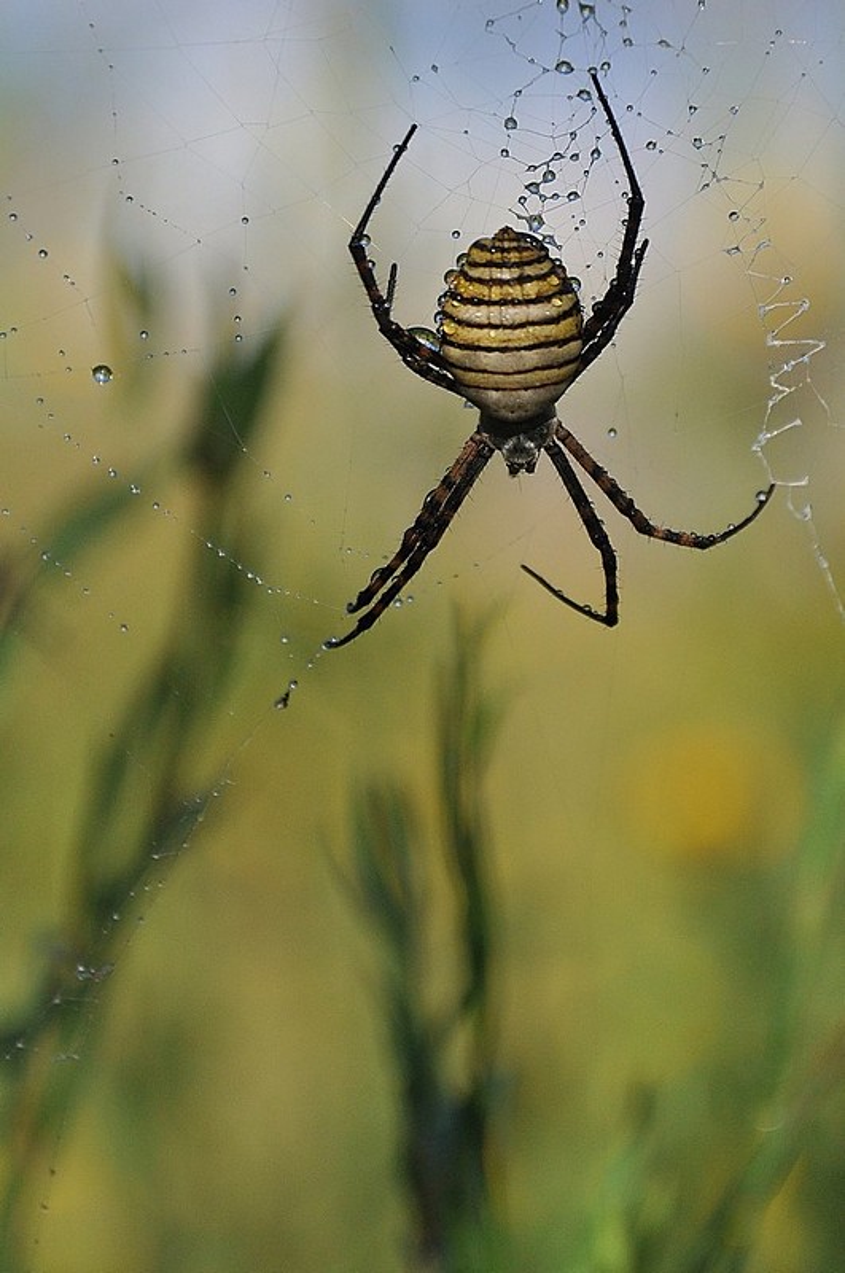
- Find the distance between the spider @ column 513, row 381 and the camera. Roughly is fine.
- Depth: 0.12 meters.
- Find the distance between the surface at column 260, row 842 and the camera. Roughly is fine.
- Depth: 0.16 meters.
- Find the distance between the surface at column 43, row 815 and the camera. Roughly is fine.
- Depth: 0.16 meters.
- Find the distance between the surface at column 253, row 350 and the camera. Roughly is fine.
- Depth: 0.09 meters.
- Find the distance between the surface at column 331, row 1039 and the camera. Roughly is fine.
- Depth: 0.15 meters.
